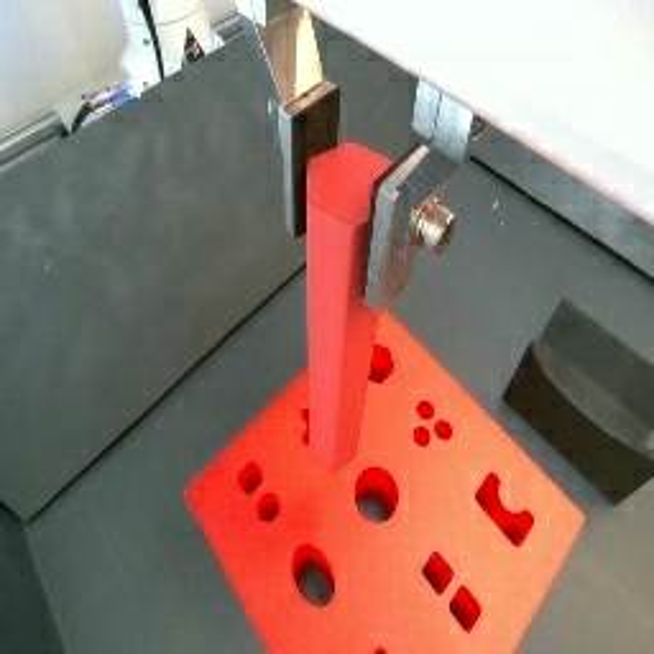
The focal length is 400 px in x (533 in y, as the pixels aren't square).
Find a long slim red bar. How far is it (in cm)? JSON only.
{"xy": [338, 192], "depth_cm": 13.3}
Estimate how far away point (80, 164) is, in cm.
37.1
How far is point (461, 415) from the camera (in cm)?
35.0
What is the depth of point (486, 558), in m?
0.297
